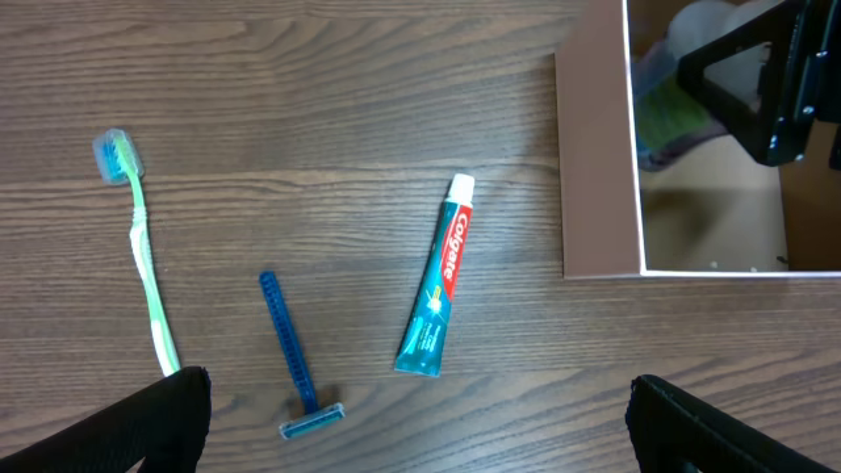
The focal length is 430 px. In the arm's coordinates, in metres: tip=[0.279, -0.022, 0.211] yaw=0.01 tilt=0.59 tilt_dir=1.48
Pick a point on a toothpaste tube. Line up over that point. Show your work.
Toothpaste tube: pixel (422, 350)
Going straight down, the gripper lands at: (399, 323)
Gap right in the image ≈ 0.016 m
Gap up in the image ≈ -0.018 m
Image right, in the arm's axes = (cos(yaw), sin(yaw)) = (cos(0.01), sin(0.01)) = (1.000, 0.010)
Image up, in the arm's axes = (-sin(yaw), cos(yaw)) = (-0.010, 1.000)
Move = gap right × image right + gap up × image up = 0.016 × (1.000, 0.010) + (-0.018) × (-0.010, 1.000) = (0.016, -0.018) m
Goal = tip + move = (0.279, -0.022) + (0.016, -0.018) = (0.295, -0.040) m
Length of the move = √(0.016² + (-0.018)²) = 0.024 m
Already lined up (within 0.02 m)? 0.024 ≥ 0.02, so no
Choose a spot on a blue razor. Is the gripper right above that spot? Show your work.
Blue razor: pixel (319, 418)
Going straight down, the gripper lands at: (399, 323)
Gap right in the image ≈ -0.053 m
Gap up in the image ≈ -0.062 m
Image right, in the arm's axes = (cos(yaw), sin(yaw)) = (cos(0.01), sin(0.01)) = (1.000, 0.010)
Image up, in the arm's axes = (-sin(yaw), cos(yaw)) = (-0.010, 1.000)
Move = gap right × image right + gap up × image up = -0.053 × (1.000, 0.010) + (-0.062) × (-0.010, 1.000) = (-0.052, -0.063) m
Goal = tip + move = (0.279, -0.022) + (-0.052, -0.063) = (0.227, -0.085) m
Length of the move = √((-0.052)² + (-0.063)²) = 0.082 m
Lined up (within 0.02 m)? 0.082 ≥ 0.02, so no
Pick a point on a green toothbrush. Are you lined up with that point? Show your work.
Green toothbrush: pixel (118, 162)
Going straight down, the gripper lands at: (399, 323)
Gap right in the image ≈ -0.203 m
Gap up in the image ≈ 0.111 m
Image right, in the arm's axes = (cos(yaw), sin(yaw)) = (cos(0.01), sin(0.01)) = (1.000, 0.010)
Image up, in the arm's axes = (-sin(yaw), cos(yaw)) = (-0.010, 1.000)
Move = gap right × image right + gap up × image up = -0.203 × (1.000, 0.010) + 0.111 × (-0.010, 1.000) = (-0.204, 0.109) m
Goal = tip + move = (0.279, -0.022) + (-0.204, 0.109) = (0.075, 0.087) m
Length of the move = √((-0.204)² + 0.109²) = 0.231 m
Lined up (within 0.02 m)? 0.231 ≥ 0.02, so no
